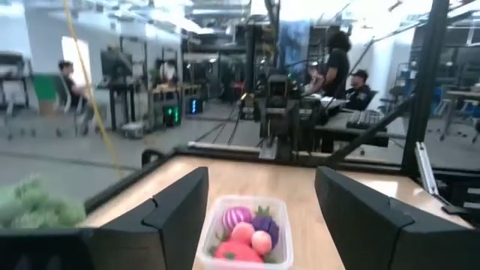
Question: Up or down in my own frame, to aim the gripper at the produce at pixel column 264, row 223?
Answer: In gripper coordinates, pointing straight at the produce at pixel column 264, row 223 requires the gripper to move down.

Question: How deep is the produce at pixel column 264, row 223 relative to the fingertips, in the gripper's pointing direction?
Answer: That'd be 20.5 centimeters.

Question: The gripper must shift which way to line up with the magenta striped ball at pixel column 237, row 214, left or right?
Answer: Left for the magenta striped ball at pixel column 237, row 214.

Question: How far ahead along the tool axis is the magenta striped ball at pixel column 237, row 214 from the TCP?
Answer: Close to 22.6 centimeters.

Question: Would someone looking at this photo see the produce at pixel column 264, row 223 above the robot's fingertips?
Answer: No.

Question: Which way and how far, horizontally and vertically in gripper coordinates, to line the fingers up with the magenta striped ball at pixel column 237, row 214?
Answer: The gripper should go 1.8 centimeters to the left and 19.4 centimeters down.

